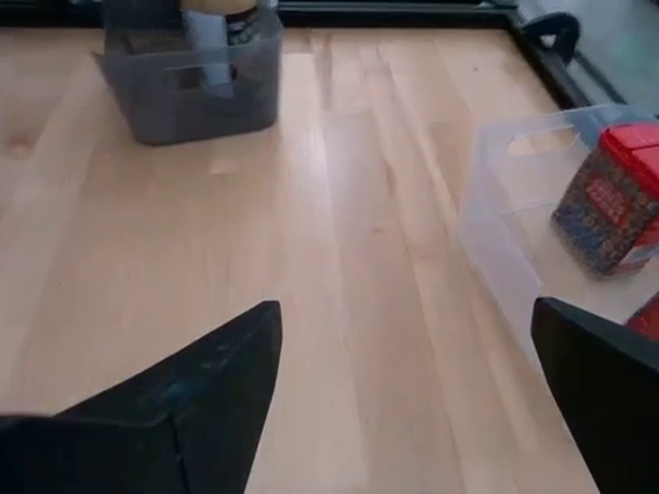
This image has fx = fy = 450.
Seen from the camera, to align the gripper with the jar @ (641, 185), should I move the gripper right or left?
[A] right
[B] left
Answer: [A]
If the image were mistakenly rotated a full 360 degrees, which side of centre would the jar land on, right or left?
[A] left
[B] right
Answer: [B]
